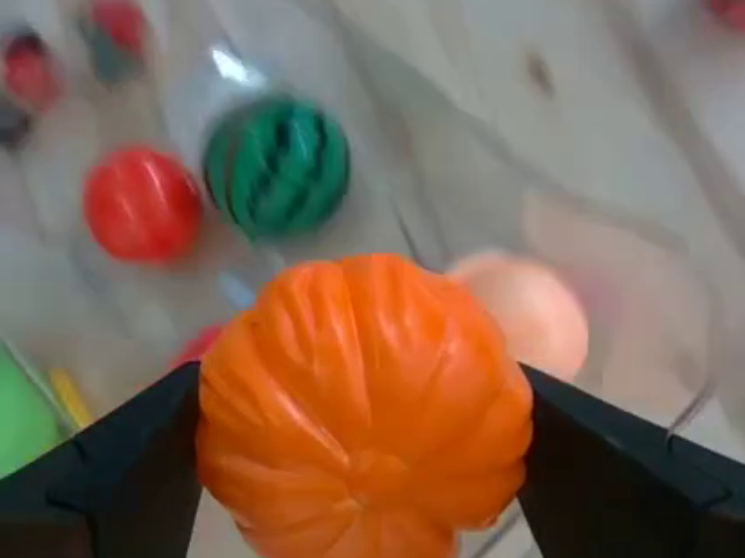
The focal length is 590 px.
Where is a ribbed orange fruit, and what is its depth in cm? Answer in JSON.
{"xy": [365, 414], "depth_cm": 7.9}
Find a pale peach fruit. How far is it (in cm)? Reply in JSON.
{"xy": [529, 322], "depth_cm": 20.8}
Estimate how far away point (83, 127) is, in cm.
31.8
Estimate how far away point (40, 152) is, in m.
0.323
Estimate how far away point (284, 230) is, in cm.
23.6
